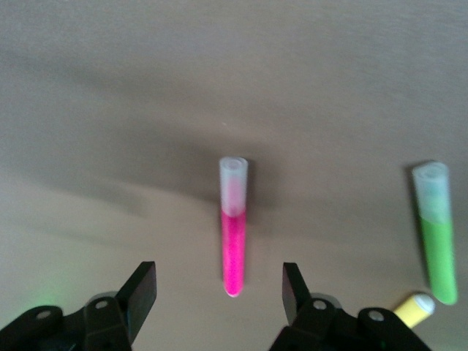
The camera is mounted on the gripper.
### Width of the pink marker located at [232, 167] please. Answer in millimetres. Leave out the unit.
15

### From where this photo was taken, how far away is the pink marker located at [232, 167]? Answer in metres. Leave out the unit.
0.162

